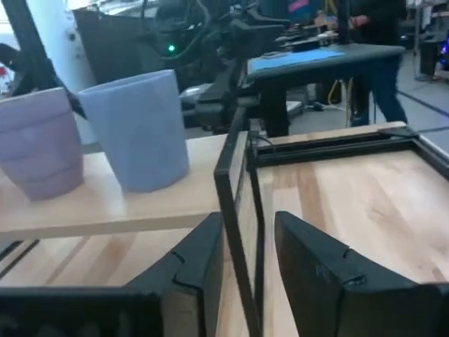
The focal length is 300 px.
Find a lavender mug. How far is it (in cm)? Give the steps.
Location: (30, 140)
Edge pixels: (18, 97), (45, 198)
Size in pixels = √((45 − 18)² + (198 − 97)²) = 105 px
Real size ≈ 10.4 cm
Depth = focal length × real size / size in pixels = 300 × 10.4 / 105 = 29.7 cm
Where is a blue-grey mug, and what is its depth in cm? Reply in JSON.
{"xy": [139, 131], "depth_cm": 25.9}
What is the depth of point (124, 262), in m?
0.435
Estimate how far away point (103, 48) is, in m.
3.425
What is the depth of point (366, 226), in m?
0.407
